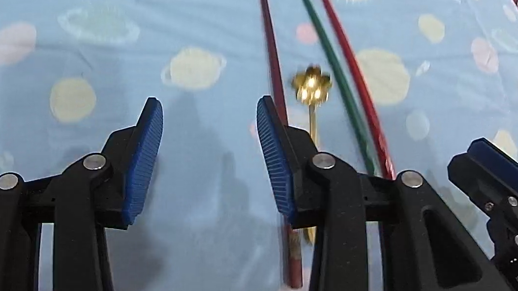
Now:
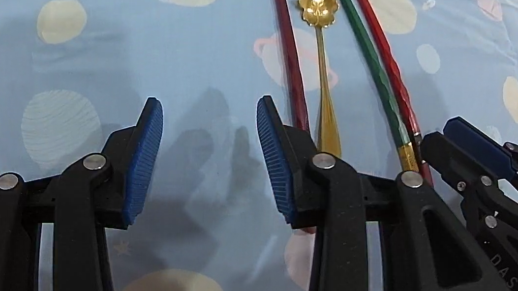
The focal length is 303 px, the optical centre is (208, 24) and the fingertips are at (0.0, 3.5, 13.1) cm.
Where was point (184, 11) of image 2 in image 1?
[186, 93]
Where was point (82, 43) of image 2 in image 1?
[92, 124]
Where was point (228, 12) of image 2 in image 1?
[227, 93]
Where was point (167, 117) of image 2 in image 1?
[168, 176]
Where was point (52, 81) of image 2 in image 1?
[66, 154]
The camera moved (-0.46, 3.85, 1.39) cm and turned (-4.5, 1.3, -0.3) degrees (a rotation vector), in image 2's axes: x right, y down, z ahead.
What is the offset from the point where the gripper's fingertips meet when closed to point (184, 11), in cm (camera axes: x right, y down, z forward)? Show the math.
Same point in image 1: (186, 93)
Lens distortion: small
Corrected for the turn = (186, 93) rotated by (4.5, -1.3, 0.3) degrees = (179, 68)
Disparity in y = 68 - 11 = 57 px
Pixels from centre = 68 - 24 = 44 px
Depth = (focal length · move down - pixels from centre · move ahead) / disparity = (303 · 3.85 - 44 · 1.39) / 57 = (1166.55 - 61.16) / 57 = 1105.39 / 57 = 19.4 cm
Right of the camera = (x - centre x) · depth / focal length = (184 - 208) · 19.4 / 303 = -1.5 cm
Down from the camera = (y - centre y) · depth / focal length = (11 - 24) · 19.4 / 303 = -0.8 cm
Offset = (right, down, depth) - fingertips = (-1.5, -0.8, 19.4) - (0.0, 3.5, 13.1) = (-1.5, -4.3, 6.3) cm
Would closing now pinch that exact spot? no
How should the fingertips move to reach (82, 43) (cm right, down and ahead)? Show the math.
Same point in image 1: (92, 124)
Lens distortion: too large to triangulate
Estimated depth ≈ 17.0 cm
Right of the camera ≈ -7.5 cm
Down from the camera ≈ 1.1 cm
Offset = (right, down, depth) - fingertips = (-7.5, 1.1, 17.0) - (0.0, 3.5, 13.1) = (-7.5, -2.4, 3.9) cm
Would closing now pinch that exact spot? no
